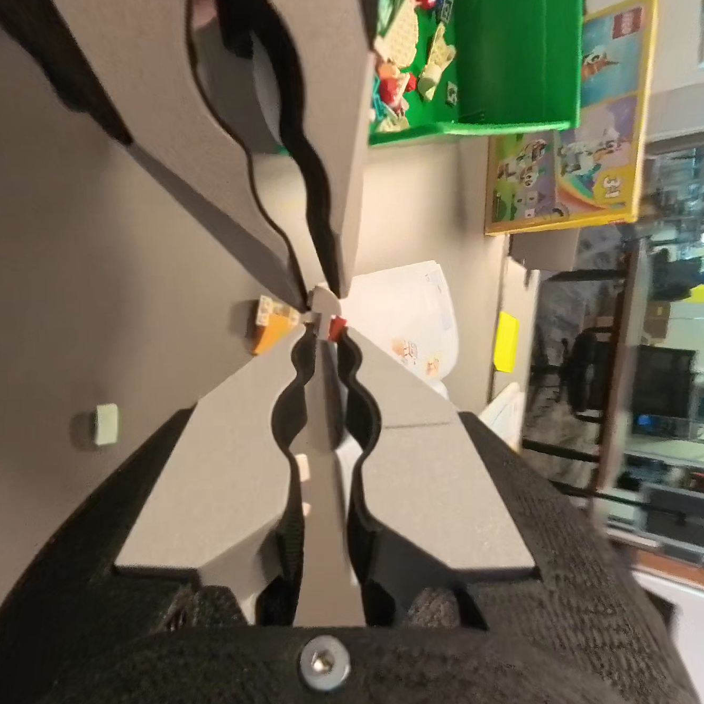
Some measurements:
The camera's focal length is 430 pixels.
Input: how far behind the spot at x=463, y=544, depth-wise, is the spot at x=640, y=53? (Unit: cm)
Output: The spot at x=640, y=53 is farther from the camera than the spot at x=463, y=544 by 34.8 cm.
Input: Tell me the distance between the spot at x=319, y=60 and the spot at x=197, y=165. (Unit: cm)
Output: The vector from the spot at x=319, y=60 to the spot at x=197, y=165 has a length of 3.9 cm.
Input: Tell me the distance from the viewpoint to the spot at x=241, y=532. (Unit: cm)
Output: The z-distance from the camera to the spot at x=241, y=532 is 6.7 cm.
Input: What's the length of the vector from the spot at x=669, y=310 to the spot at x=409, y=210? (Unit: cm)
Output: Straight-line distance, the spot at x=669, y=310 to the spot at x=409, y=210: 590.2 cm.
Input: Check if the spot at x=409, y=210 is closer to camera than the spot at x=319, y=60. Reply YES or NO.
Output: NO.
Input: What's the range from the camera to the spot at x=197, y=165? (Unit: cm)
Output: The spot at x=197, y=165 sits 10.2 cm from the camera.
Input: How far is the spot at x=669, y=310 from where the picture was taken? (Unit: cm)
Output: In camera coordinates, the spot at x=669, y=310 has a depth of 509.5 cm.
